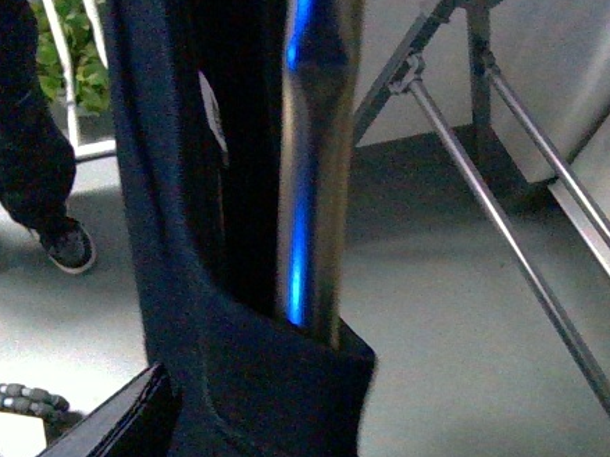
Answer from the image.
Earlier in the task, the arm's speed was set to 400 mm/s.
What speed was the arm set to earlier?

400 mm/s

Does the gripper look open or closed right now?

can't tell from this view

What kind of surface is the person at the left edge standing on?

a smooth grey floor

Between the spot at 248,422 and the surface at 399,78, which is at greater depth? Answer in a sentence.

The surface at 399,78 is the more distant one.

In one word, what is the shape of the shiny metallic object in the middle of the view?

cylindrical

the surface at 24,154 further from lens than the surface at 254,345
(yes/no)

Yes

